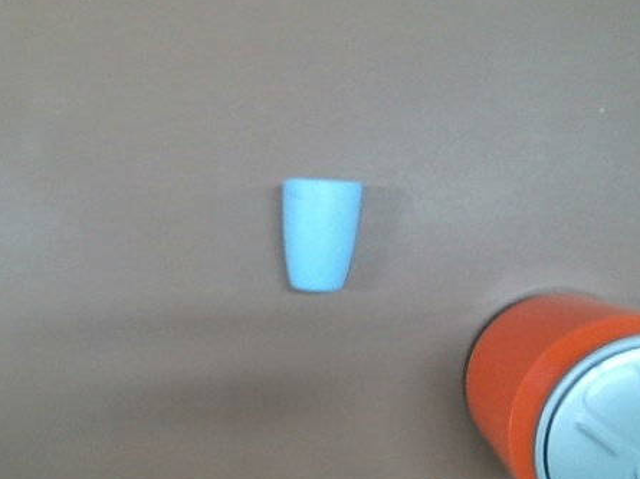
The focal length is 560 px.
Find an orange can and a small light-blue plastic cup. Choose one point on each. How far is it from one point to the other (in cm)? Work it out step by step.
Orange can: pixel (610, 406), depth ≈ 37.6 cm
Small light-blue plastic cup: pixel (320, 206), depth ≈ 52.6 cm
Difference across the image ≈ 24.8 cm
Depth difference = 52.6 - 37.6 = 15.0 cm
Straight-line distance = √(difference across the image² + depth difference²) = √(24.8² + 15.0²) = 29.0 cm
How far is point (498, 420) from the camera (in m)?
0.461
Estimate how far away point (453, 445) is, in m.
0.597
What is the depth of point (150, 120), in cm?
60.8
